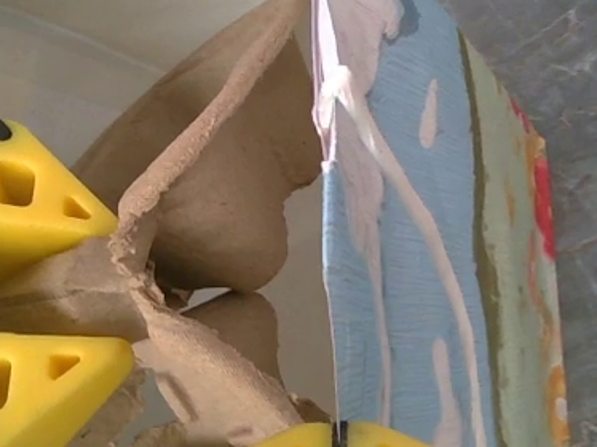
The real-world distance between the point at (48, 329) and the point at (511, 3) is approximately 319 mm.
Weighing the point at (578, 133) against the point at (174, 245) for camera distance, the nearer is the point at (174, 245).
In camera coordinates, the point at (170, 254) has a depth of 132 mm.
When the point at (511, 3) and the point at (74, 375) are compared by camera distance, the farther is the point at (511, 3).
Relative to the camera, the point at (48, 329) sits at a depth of 136 mm.
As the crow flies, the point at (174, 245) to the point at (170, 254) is 3 mm.
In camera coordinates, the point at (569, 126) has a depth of 325 mm.
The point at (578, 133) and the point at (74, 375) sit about 287 mm from each other.
